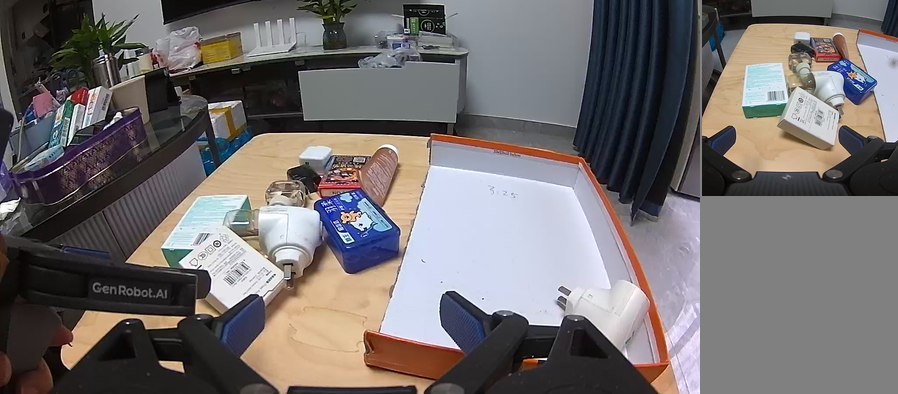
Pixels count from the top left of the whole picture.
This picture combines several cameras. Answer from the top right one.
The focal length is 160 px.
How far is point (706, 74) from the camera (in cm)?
51.6
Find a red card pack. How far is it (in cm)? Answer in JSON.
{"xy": [824, 49], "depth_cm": 35.9}
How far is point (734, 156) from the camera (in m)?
0.203
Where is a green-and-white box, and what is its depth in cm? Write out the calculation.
Location: (765, 90)
Edges: (743, 91), (787, 88)
Span in the image = sqrt((787 - 743)^2 + (91 - 88)^2) = 44 px
True span ≈ 6.9 cm
Distance from the camera = focal length * true span / span in the image = 160 * 6.9 / 44 = 25.1 cm
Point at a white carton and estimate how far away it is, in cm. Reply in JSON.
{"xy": [810, 118], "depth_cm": 19.8}
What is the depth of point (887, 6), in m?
1.274
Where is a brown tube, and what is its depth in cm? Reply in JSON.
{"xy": [841, 45], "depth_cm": 35.7}
